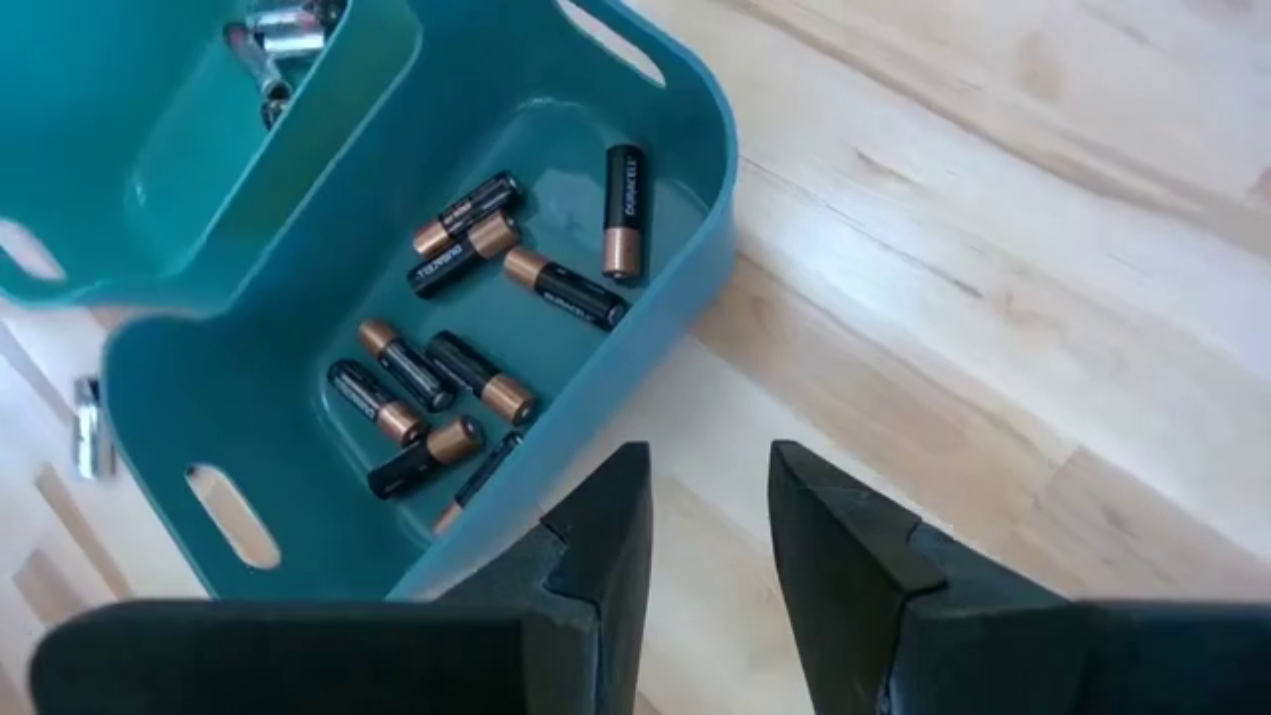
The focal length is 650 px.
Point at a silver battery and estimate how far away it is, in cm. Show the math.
Pixel: (90, 435)
Edge pixels: (93, 378), (93, 479)
Apparent size = 479 - 378 = 101 px
Physical size ≈ 5.0 cm
Distance = focal length · physical size / apparent size = 650 · 5.0 / 101 = 32.2 cm
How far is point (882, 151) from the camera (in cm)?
22.5
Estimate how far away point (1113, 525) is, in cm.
19.0
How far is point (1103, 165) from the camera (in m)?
0.203
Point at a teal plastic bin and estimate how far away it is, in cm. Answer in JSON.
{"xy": [513, 98], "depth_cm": 26.4}
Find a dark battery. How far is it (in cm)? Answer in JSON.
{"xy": [592, 304], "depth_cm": 23.6}
